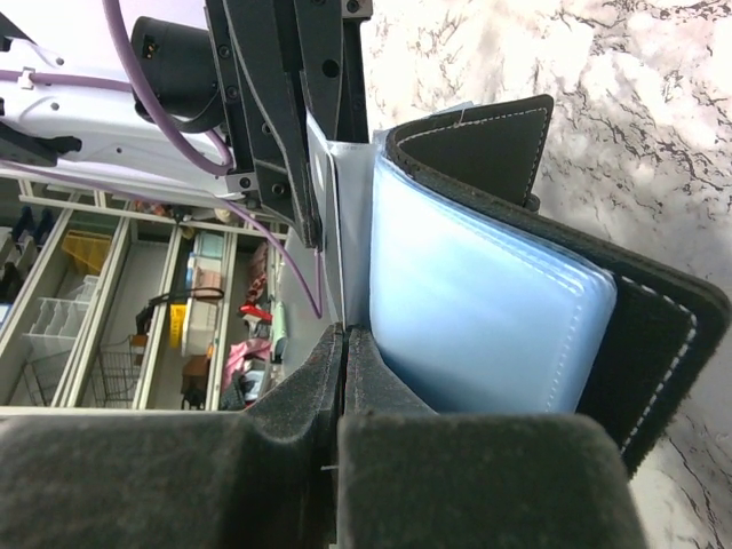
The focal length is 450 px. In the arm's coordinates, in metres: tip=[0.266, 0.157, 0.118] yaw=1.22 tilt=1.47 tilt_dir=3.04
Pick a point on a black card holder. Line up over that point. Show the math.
Black card holder: at (476, 154)
Spot straight below the gripper: (602, 360)
Error right in the picture ≈ 0.042 m (as if seen from straight overhead; perspective puts the point's pixel left of the landing spot)
Error up in the picture ≈ 0.052 m
Picture right, in the arm's axes = (cos(yaw), sin(yaw)) = (cos(1.22), sin(1.22)) = (0.344, 0.939)
Picture up, in the arm's axes = (-sin(yaw), cos(yaw)) = (-0.939, 0.344)
Move = error right × picture right + error up × picture up = 0.042 × (0.344, 0.939) + 0.052 × (-0.939, 0.344) = (-0.034, 0.057) m
Target = tip + move = (0.266, 0.157) + (-0.034, 0.057) = (0.232, 0.214) m
Distance to move = √((-0.034)² + 0.057²) = 0.066 m
Lined up before moving (within 0.02 m)? 0.066 ≥ 0.02, so no
